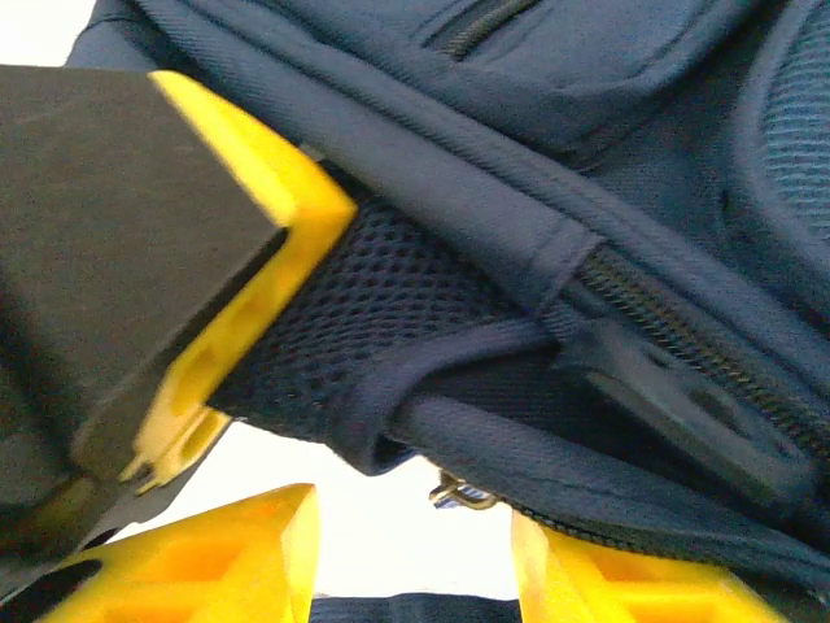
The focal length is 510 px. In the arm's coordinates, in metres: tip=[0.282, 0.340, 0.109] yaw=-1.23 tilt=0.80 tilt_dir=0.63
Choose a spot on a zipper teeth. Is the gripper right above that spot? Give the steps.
Zipper teeth: pixel (603, 273)
Spot straight below the gripper: (493, 501)
Error right in the image ≈ 0.035 m
Error up in the image ≈ 0.033 m
Image right, in the arm's axes = (cos(yaw), sin(yaw)) = (cos(-1.23), sin(-1.23)) = (0.334, -0.942)
Image up, in the arm's axes = (-sin(yaw), cos(yaw)) = (0.942, 0.334)
Move = error right · image right + error up · image up = 0.035 · (0.334, -0.942) + 0.033 · (0.942, 0.334) = (0.043, -0.022) m
Target = tip + move = (0.282, 0.340) + (0.043, -0.022) = (0.325, 0.318) m
Distance to move = √(0.043² + (-0.022)²) = 0.048 m
Lined up (within 0.02 m)? 0.048 ≥ 0.02, so no
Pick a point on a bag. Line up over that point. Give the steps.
Bag: pixel (568, 304)
Spot straight below the gripper: (493, 501)
Error right in the image ≈ 0.030 m
Error up in the image ≈ 0.030 m
Image right, in the arm's axes = (cos(yaw), sin(yaw)) = (cos(-1.23), sin(-1.23)) = (0.334, -0.942)
Image up, in the arm's axes = (-sin(yaw), cos(yaw)) = (0.942, 0.334)
Move = error right · image right + error up · image up = 0.030 · (0.334, -0.942) + 0.030 · (0.942, 0.334) = (0.038, -0.018) m
Target = tip + move = (0.282, 0.340) + (0.038, -0.018) = (0.320, 0.322) m
Distance to move = √(0.038² + (-0.018)²) = 0.042 m
Lined up to begin with (within 0.02 m)? 0.042 ≥ 0.02, so no
